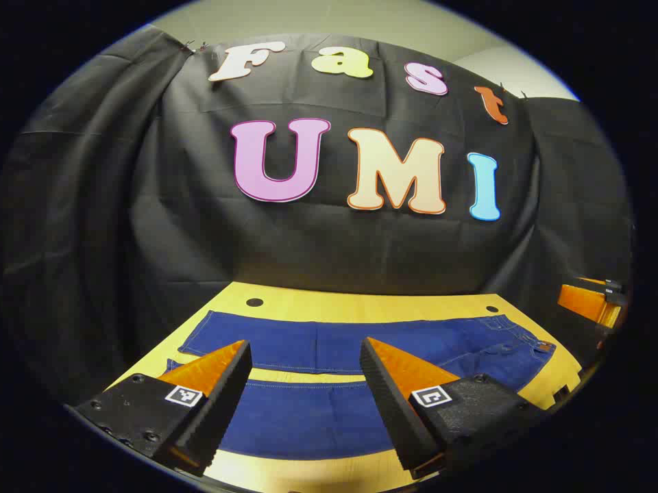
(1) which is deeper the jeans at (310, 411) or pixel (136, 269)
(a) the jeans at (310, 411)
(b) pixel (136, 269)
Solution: (b)
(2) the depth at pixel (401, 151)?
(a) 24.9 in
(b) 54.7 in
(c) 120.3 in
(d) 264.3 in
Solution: (a)
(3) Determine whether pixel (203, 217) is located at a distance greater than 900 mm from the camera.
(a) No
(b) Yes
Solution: (a)
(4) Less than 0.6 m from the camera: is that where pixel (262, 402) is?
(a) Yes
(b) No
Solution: (a)
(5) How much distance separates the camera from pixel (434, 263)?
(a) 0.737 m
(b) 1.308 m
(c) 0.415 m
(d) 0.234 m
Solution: (a)
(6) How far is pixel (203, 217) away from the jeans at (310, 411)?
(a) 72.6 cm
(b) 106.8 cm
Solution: (a)
